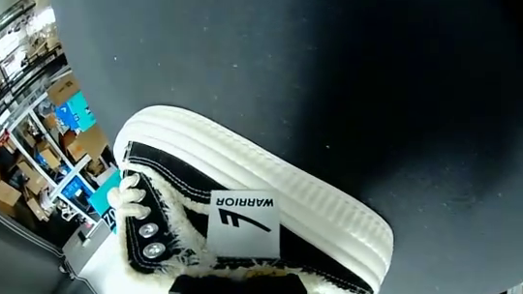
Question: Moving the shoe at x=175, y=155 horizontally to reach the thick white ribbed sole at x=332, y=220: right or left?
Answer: Right.

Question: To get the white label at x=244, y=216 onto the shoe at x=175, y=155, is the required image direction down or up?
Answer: Up.

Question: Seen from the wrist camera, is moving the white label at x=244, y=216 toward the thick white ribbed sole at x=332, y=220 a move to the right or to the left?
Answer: Right.

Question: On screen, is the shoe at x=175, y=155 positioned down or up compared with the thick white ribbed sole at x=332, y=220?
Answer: Up.

